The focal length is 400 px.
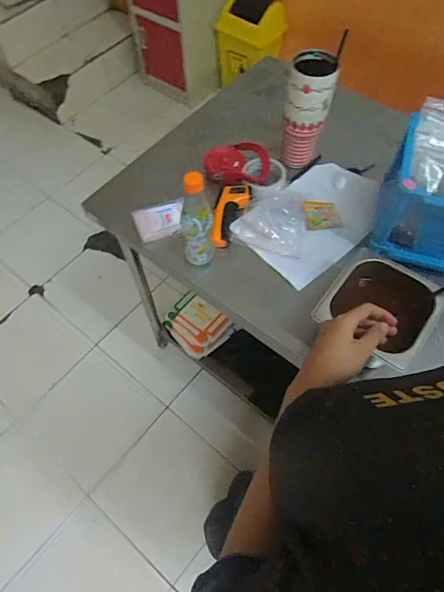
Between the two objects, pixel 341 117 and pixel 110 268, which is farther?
pixel 110 268

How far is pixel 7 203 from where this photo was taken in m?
2.39

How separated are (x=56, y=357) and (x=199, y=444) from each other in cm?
69.7

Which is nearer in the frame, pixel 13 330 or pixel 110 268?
pixel 13 330

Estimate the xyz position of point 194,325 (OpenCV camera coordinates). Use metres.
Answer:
(-0.097, 0.105, 1.401)

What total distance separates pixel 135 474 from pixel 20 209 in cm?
177.4

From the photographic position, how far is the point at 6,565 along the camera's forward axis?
1.30m

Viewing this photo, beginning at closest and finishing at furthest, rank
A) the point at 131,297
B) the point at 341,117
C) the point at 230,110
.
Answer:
the point at 341,117 → the point at 230,110 → the point at 131,297

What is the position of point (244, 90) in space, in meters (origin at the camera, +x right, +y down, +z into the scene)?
(0.057, -0.531, 1.083)

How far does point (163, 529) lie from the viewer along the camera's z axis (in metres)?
1.38

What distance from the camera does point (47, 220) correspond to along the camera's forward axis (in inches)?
99.71

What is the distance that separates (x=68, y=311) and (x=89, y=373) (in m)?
0.29

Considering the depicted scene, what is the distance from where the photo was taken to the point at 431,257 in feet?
2.63

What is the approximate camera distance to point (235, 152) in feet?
3.03

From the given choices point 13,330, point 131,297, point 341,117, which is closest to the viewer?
point 341,117

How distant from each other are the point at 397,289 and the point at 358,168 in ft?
1.17

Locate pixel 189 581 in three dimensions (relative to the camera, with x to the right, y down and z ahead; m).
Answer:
(-0.109, 0.950, 1.272)

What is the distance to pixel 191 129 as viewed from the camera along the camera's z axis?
1152 mm

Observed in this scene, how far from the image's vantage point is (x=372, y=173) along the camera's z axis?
0.97 metres

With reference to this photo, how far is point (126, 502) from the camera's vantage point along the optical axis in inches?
55.86

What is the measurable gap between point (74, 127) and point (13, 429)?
171.2 centimetres

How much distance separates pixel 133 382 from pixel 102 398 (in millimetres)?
143

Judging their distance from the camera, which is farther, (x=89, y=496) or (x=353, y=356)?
(x=89, y=496)
